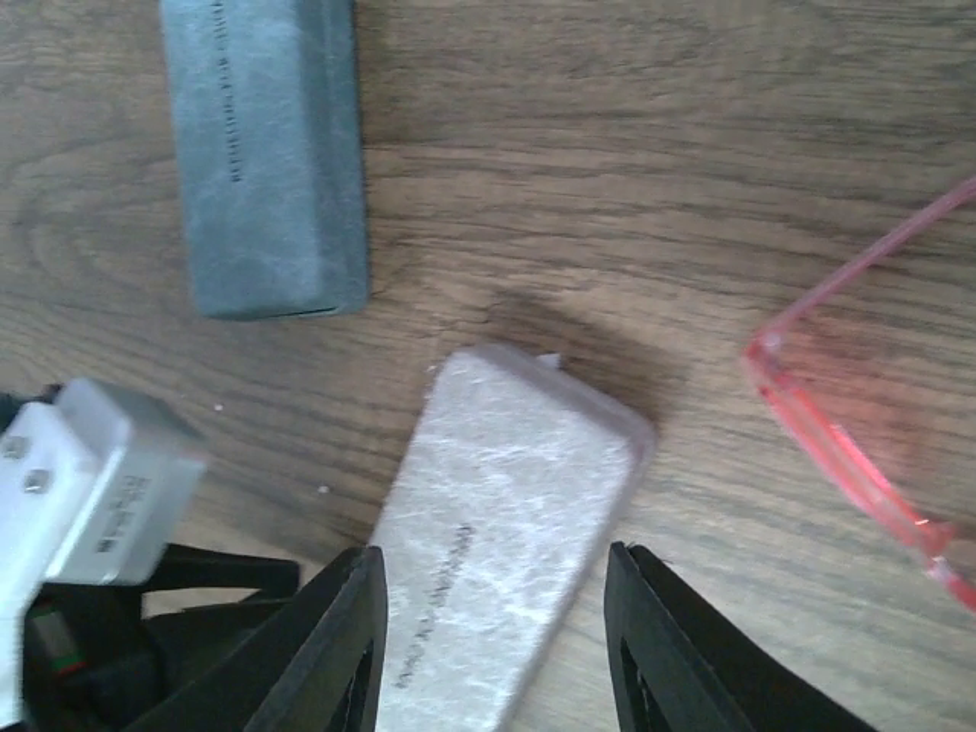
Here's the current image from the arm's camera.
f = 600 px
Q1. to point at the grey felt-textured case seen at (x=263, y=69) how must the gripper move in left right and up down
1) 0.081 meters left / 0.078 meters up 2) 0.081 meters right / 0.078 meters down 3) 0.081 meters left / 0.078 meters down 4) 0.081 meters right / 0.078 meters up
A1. 1) 0.081 meters left / 0.078 meters up

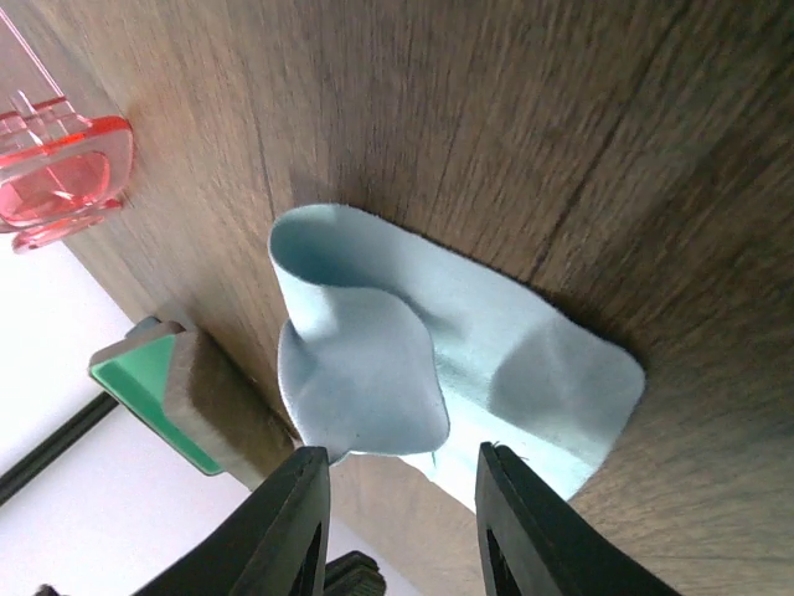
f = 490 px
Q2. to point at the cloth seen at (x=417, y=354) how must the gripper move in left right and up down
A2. 0.003 meters right / 0.019 meters up

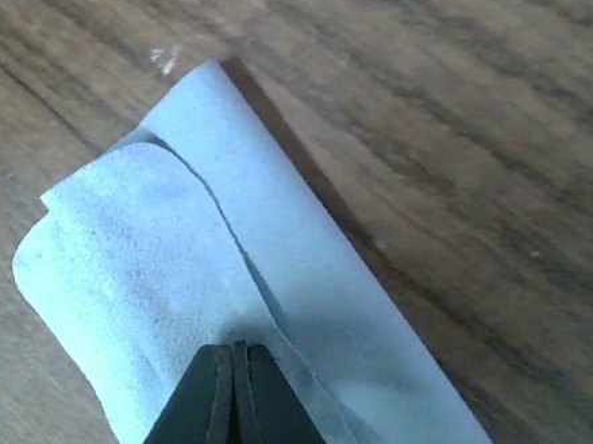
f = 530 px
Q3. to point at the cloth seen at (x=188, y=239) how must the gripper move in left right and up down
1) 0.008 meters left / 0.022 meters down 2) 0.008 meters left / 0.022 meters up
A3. 2) 0.008 meters left / 0.022 meters up

